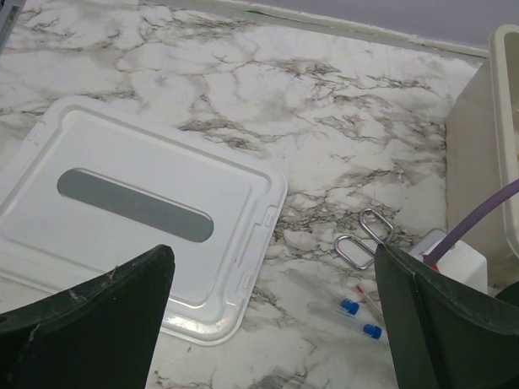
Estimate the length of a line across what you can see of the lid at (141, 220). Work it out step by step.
Physical span: about 28.9 cm
Endpoints: (1, 171), (261, 263)
Span in pixels = sqrt((261 - 1)^2 + (263 - 171)^2) = 276 px
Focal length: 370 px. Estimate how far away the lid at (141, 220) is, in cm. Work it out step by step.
Depth = focal length * physical span / span in pixels = 370 * 28.9 / 276 = 38.7 cm
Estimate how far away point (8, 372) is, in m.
0.061
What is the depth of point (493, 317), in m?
0.075
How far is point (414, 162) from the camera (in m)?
0.495
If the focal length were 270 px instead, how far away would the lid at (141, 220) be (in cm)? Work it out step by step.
Depth = focal length * physical span / span in pixels = 270 * 28.9 / 276 = 28.3 cm
